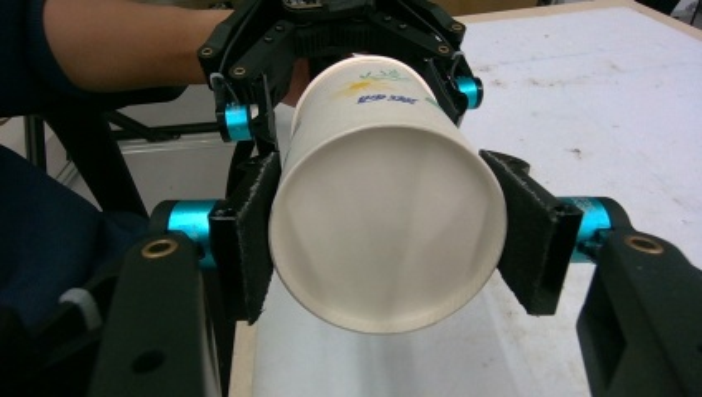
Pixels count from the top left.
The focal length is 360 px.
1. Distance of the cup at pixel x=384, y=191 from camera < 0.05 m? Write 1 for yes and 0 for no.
0
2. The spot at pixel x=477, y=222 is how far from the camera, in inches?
About 3.2 in
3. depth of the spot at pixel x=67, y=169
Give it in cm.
About 137.3 cm
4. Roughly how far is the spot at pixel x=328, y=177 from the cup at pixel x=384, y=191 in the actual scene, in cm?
About 1.3 cm
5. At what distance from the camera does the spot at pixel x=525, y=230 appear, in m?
About 0.080 m
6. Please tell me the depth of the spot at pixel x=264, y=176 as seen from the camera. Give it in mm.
About 88 mm
